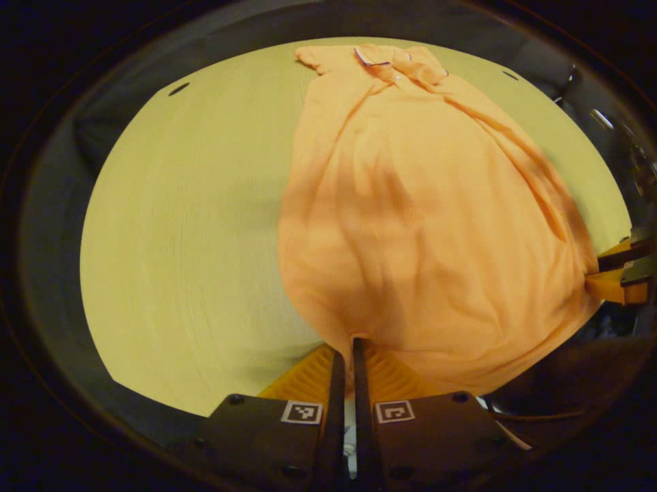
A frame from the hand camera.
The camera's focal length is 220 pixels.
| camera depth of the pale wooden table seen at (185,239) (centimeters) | 16 |
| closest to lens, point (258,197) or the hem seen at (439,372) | hem seen at (439,372) |
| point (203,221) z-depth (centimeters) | 16 |
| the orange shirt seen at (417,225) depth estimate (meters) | 0.15 |
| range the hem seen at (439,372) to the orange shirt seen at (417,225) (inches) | 5 |
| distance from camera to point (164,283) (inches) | 6 |
